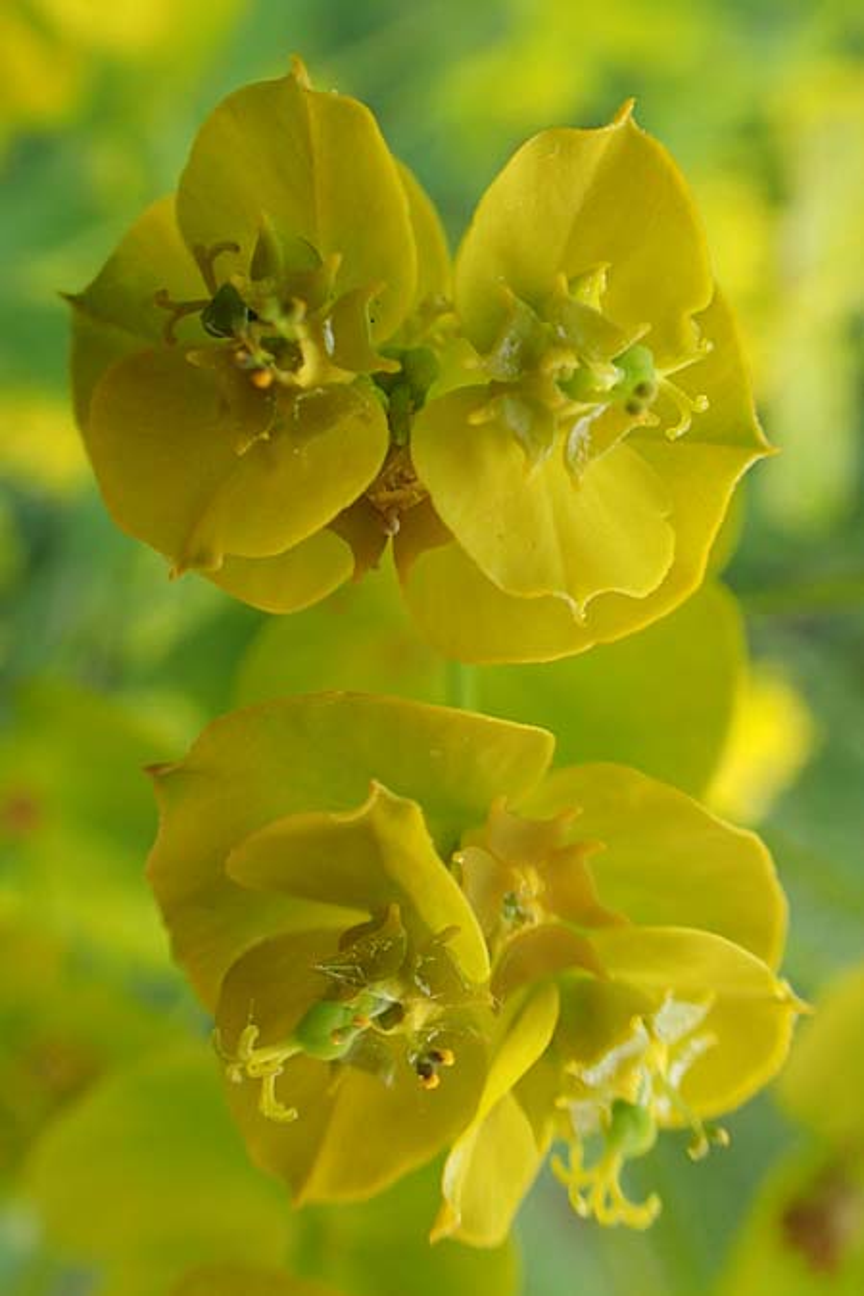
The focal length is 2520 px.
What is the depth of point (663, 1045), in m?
0.086
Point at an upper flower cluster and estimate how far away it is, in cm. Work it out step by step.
Location: (419, 381)
Edges: (73, 306), (759, 450)
Apparent size = sqrt((759 - 73)^2 + (450 - 306)^2) = 701 px
Physical size ≈ 2.3 cm
Depth = focal length * physical size / apparent size = 2520 * 2.3 / 701 = 8.3 cm
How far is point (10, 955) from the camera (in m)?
0.112
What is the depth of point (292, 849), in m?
0.082
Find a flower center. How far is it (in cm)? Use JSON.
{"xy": [580, 377], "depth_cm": 8.1}
